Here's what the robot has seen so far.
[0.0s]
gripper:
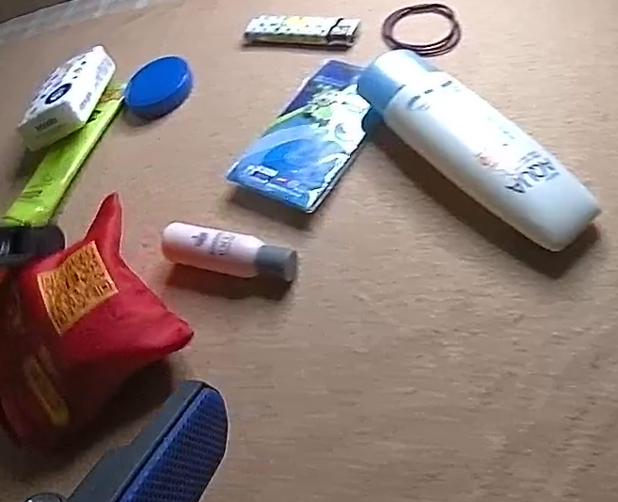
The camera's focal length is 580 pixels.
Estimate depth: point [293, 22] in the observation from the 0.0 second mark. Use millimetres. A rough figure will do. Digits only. 385
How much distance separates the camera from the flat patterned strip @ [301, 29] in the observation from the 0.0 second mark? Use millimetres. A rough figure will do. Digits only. 379
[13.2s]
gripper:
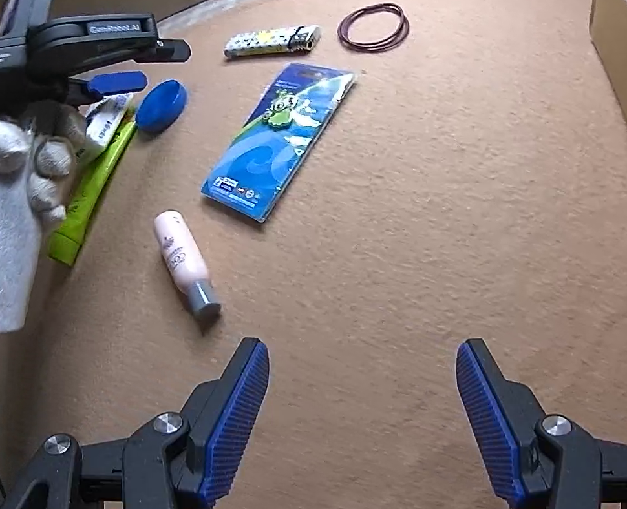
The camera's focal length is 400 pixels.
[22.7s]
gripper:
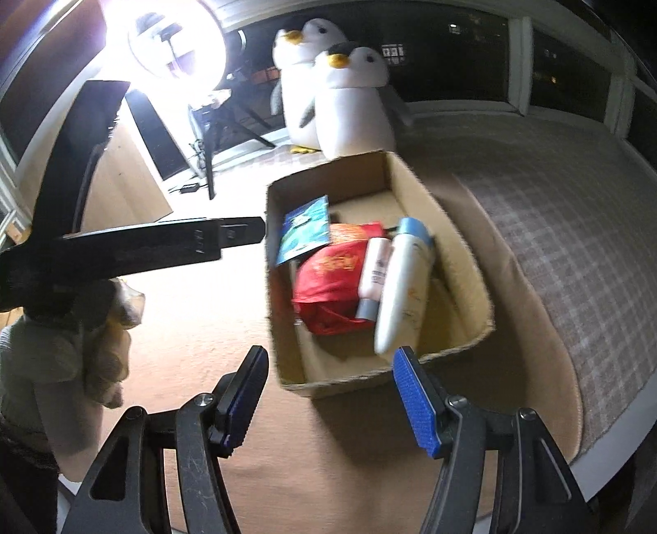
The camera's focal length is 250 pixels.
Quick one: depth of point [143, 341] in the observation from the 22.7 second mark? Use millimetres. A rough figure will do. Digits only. 304
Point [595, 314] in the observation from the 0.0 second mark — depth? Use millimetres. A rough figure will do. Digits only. 233
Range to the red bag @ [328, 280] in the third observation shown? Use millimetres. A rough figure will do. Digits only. 222
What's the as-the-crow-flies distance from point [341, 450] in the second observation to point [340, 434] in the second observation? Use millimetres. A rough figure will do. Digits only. 8
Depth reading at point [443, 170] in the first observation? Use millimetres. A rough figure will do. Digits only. 278
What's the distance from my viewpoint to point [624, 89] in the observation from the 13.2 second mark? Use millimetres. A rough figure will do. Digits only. 146
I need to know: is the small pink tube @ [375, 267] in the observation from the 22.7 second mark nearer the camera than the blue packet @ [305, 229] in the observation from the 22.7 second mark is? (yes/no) Yes
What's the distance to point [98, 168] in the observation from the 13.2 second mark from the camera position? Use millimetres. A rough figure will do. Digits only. 307
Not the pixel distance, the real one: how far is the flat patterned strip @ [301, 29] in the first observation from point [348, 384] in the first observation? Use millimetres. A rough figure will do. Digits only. 246
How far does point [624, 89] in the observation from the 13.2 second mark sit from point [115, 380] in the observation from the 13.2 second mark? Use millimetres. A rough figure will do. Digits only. 351
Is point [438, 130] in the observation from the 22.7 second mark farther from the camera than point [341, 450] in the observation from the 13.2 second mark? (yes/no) Yes
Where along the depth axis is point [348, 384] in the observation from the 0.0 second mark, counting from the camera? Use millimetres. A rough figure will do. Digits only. 251
